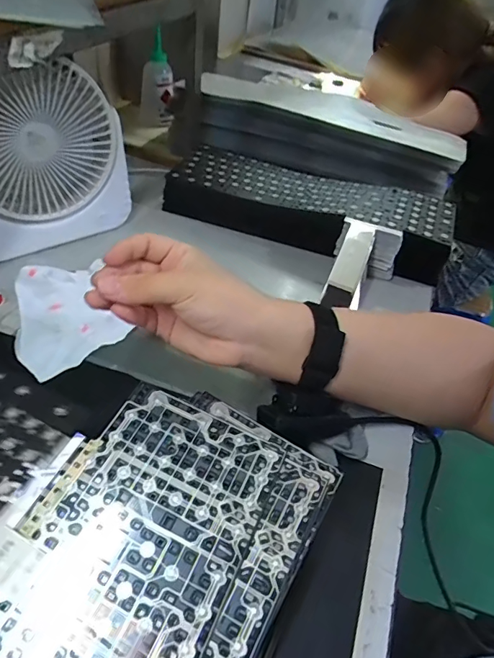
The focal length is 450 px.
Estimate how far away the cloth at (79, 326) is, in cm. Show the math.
Edges: (46, 266), (46, 382)
Real size ≈ 11.2 cm
Size in the image = 382 - 266 = 116 px
Distance from the camera = focal length · real size / size in the image = 450 · 11.2 / 116 = 43.4 cm
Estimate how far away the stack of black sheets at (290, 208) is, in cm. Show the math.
Edges: (172, 169), (450, 246)
Real size ≈ 38.3 cm
Size in the image = √((450 - 172)² + (246 - 169)²) = 288 px
Distance from the camera = focal length · real size / size in the image = 450 · 38.3 / 288 = 59.8 cm
